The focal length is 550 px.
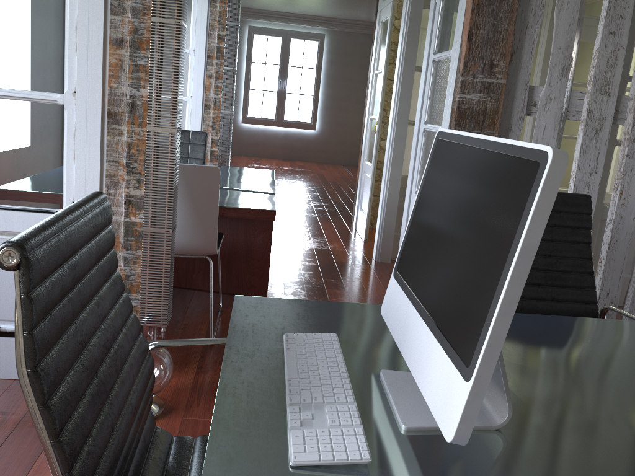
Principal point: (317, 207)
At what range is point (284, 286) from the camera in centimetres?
376

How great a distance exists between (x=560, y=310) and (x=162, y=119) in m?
1.59

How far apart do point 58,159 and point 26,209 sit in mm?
238

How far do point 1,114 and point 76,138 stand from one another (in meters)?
0.29

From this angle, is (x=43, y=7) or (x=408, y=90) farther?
(x=408, y=90)

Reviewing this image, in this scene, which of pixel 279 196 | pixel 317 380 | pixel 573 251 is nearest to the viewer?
pixel 317 380

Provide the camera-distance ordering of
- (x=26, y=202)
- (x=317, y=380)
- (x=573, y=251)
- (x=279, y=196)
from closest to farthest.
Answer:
(x=317, y=380)
(x=573, y=251)
(x=26, y=202)
(x=279, y=196)

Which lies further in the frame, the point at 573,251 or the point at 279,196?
the point at 279,196

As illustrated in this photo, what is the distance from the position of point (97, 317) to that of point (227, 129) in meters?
4.36

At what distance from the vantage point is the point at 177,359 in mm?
2588

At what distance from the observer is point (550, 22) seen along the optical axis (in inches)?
174

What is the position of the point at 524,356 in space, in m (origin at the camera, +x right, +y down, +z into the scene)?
(0.46, 0.33, 1.23)

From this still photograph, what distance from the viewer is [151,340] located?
211 centimetres

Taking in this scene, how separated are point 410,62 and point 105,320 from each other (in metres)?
3.70

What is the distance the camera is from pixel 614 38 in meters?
2.14

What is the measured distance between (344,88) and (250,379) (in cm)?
1107

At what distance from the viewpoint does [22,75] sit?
2.07 meters

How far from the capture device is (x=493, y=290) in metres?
0.73

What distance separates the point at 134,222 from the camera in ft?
7.12

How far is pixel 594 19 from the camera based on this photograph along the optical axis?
447 cm

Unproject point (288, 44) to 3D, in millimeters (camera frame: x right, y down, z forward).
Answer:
(-606, -3355, 11294)

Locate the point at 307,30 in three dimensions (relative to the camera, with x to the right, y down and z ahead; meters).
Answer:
(-0.21, -3.67, 11.39)

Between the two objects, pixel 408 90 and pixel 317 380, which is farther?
pixel 408 90
